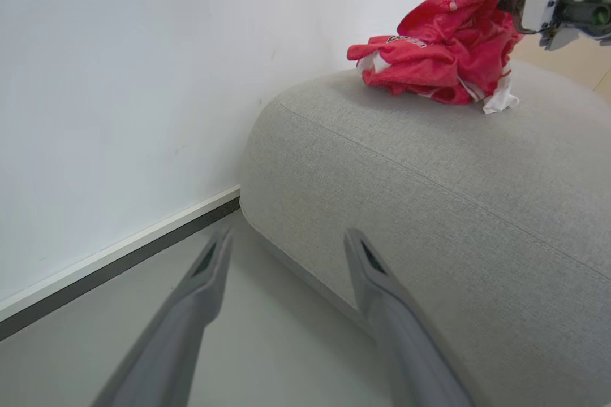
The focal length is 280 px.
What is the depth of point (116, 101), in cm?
36.3
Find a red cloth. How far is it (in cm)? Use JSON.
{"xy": [451, 47], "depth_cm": 32.3}
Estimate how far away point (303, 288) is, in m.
0.556
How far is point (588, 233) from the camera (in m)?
0.244
